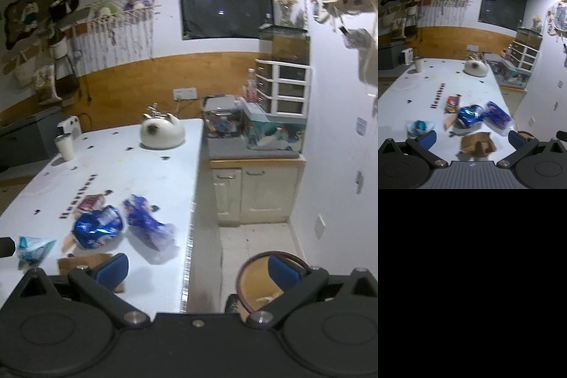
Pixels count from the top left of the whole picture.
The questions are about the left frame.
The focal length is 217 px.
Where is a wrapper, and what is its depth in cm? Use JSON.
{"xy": [148, 223], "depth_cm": 36.2}
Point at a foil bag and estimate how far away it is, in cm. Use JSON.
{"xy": [98, 227], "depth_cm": 39.1}
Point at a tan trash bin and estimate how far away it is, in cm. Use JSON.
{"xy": [257, 282], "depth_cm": 71.6}
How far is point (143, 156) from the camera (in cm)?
72.6
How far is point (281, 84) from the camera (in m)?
0.908
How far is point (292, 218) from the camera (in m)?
1.363
